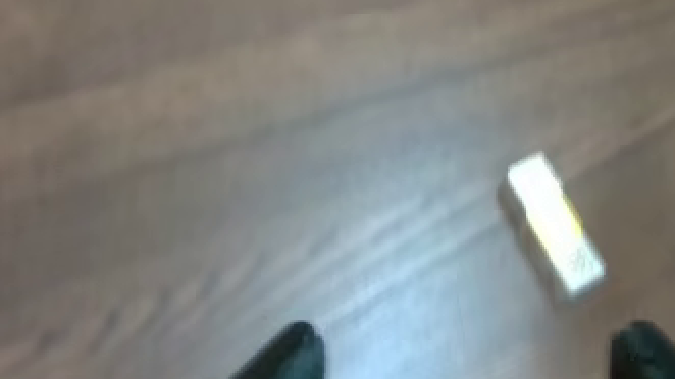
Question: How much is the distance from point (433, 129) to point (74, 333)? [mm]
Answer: About 266 millimetres

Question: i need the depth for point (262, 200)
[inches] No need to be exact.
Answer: About 19 inches

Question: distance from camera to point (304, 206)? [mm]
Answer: About 472 millimetres

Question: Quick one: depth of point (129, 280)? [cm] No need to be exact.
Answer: About 46 centimetres

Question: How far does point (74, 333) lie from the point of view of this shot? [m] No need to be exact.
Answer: About 0.44 metres

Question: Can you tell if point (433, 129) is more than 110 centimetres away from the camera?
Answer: No

